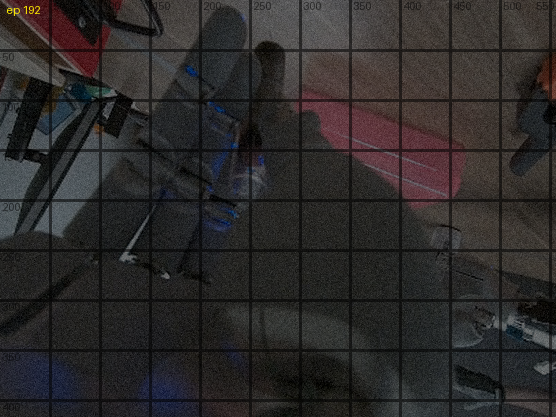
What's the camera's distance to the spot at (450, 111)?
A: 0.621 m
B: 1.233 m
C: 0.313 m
C
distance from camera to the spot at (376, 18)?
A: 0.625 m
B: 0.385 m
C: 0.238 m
C
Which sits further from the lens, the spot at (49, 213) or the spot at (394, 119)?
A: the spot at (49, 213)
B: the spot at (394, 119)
A
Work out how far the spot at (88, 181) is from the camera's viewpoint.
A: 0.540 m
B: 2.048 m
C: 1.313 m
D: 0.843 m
B
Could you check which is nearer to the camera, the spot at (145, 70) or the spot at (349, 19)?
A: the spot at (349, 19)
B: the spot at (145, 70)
A
